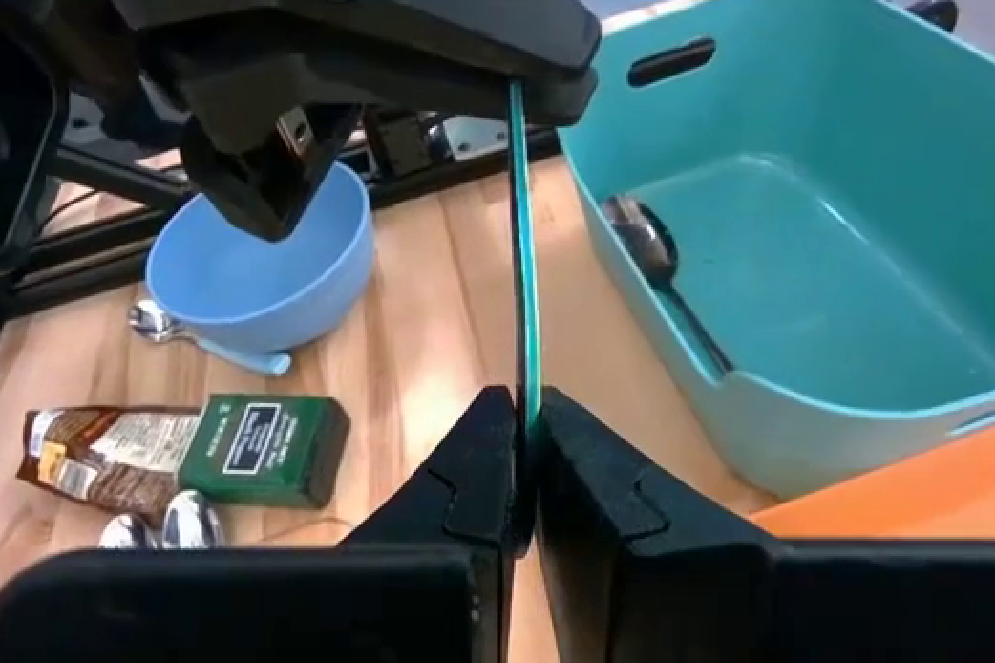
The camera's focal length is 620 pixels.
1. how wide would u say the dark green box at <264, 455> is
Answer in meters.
0.061 meters
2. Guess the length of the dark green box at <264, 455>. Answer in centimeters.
8.5 centimeters end to end.
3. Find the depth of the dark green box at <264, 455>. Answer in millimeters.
The depth is 337 millimeters.
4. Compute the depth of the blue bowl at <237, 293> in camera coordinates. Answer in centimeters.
That's 43.5 centimeters.
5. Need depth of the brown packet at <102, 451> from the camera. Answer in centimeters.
About 37.1 centimeters from the camera.
